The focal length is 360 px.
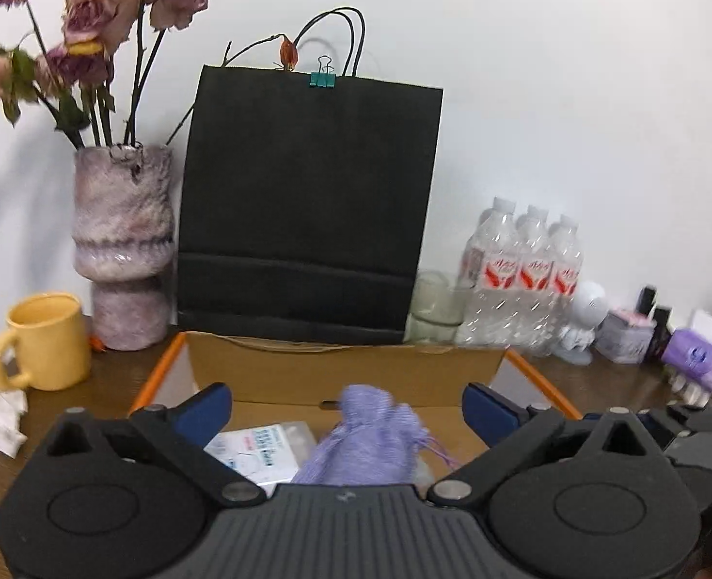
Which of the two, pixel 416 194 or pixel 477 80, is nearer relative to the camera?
pixel 416 194

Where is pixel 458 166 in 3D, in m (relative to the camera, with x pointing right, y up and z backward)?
(0.142, 0.170, -0.467)

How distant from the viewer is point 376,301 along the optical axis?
15.12 inches

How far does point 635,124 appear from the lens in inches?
18.50

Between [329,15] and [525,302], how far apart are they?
0.485 m

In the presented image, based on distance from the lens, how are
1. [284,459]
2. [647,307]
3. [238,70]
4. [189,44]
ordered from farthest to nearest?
[647,307], [189,44], [238,70], [284,459]

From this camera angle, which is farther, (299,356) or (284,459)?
(299,356)

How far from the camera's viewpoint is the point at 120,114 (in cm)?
37.9

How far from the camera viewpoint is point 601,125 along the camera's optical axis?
0.466 m

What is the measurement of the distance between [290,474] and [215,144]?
30.2 centimetres

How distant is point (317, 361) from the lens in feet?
1.082

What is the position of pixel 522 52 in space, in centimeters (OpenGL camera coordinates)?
(25.3, 35.7, -41.6)

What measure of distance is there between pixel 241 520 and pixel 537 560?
4.8cm

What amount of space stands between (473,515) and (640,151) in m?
0.740

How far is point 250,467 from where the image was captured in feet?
0.658

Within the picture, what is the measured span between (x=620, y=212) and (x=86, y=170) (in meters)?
0.800

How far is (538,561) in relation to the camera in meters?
0.037

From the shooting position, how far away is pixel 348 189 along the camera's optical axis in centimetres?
35.0

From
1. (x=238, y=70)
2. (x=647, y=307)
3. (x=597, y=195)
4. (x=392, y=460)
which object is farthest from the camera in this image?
(x=647, y=307)

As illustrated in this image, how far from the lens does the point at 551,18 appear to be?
39.8 cm

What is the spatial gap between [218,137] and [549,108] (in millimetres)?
472

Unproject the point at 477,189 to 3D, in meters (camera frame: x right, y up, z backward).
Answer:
(0.173, 0.142, -0.481)

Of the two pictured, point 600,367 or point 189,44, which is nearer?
point 189,44
